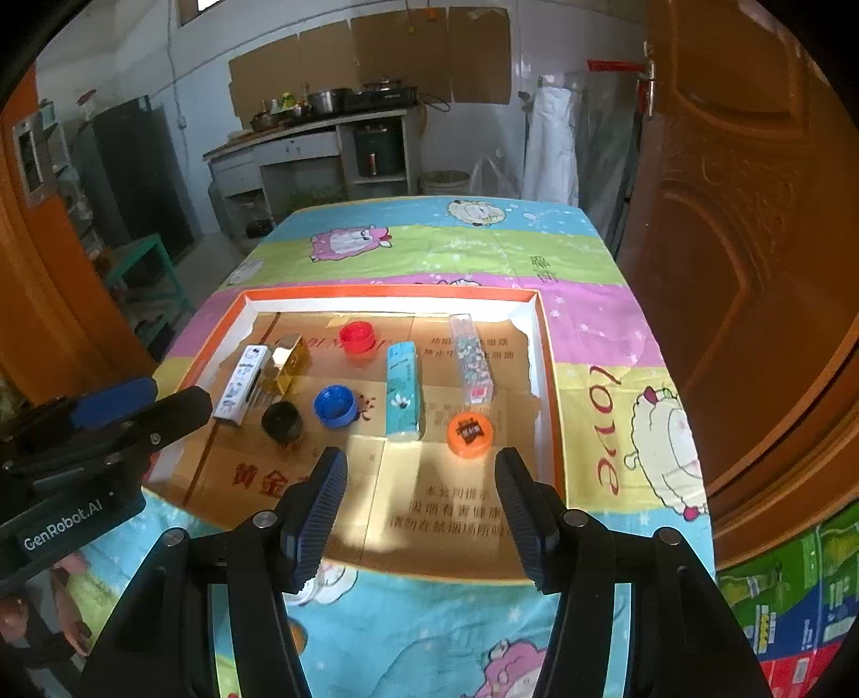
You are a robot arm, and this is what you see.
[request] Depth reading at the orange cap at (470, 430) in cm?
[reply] 20.7
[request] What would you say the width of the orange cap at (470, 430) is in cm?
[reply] 2.9
